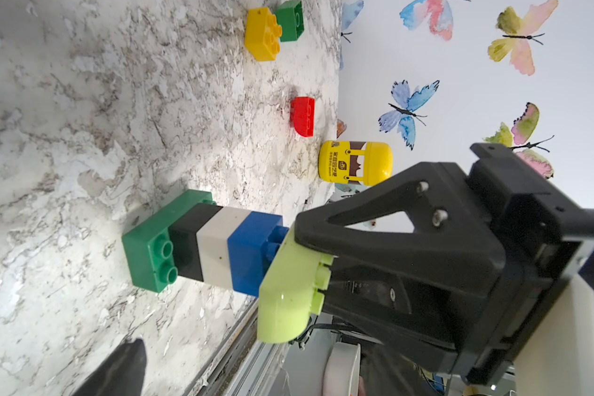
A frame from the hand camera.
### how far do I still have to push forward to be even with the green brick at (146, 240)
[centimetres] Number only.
7.2

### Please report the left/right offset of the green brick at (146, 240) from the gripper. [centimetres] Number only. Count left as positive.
+5.6

